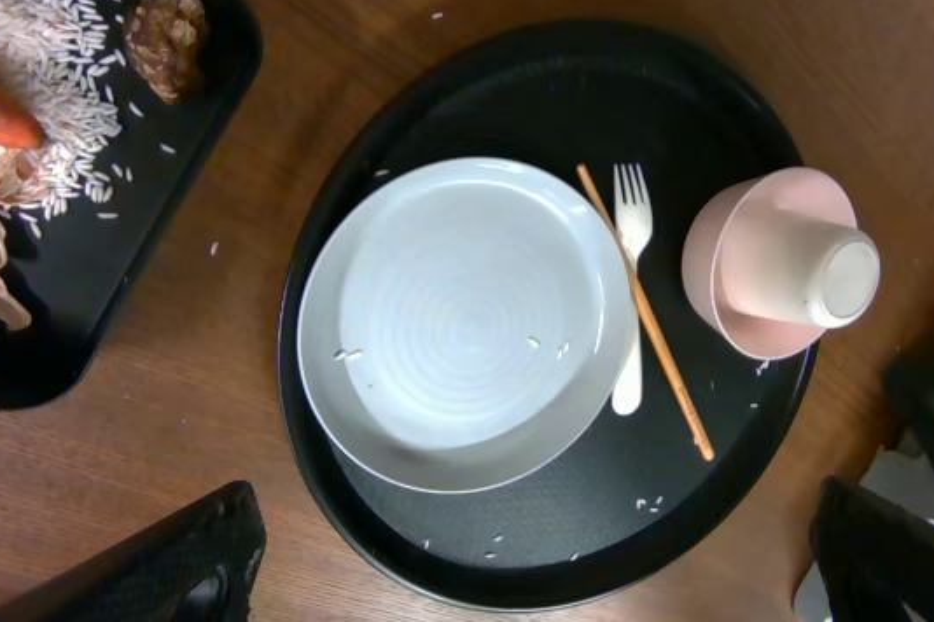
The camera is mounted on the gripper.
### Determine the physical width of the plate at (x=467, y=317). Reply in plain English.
Edge to edge, the plate at (x=467, y=317) spans 18.6 centimeters.

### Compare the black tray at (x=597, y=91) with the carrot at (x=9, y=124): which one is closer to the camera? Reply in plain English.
Of the black tray at (x=597, y=91) and the carrot at (x=9, y=124), nearest the camera position is the carrot.

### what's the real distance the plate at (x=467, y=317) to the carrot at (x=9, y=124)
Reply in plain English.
A straight line from the plate at (x=467, y=317) to the carrot at (x=9, y=124) would be 20.9 centimeters long.

